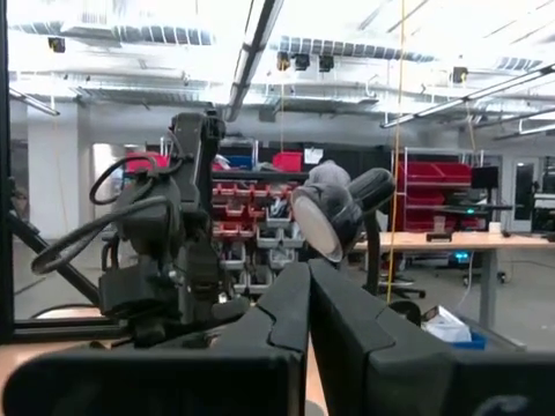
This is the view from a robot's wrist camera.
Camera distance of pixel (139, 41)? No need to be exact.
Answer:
around 367 cm
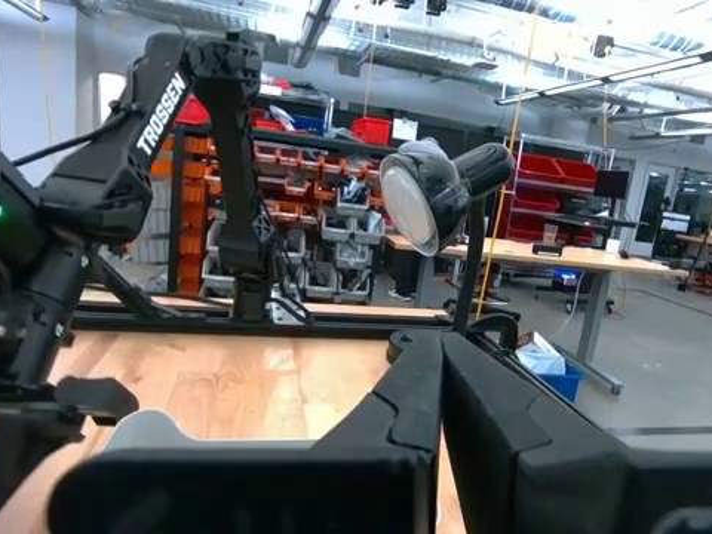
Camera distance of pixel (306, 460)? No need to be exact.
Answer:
around 4 cm
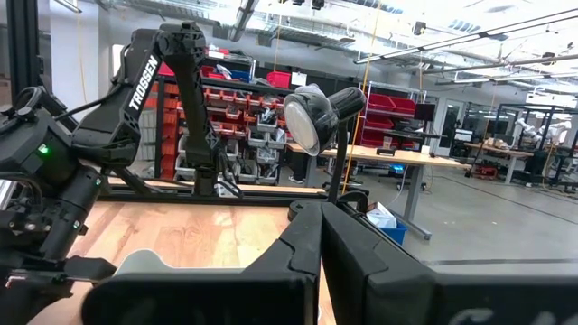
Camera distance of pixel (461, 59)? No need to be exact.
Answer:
around 521 cm
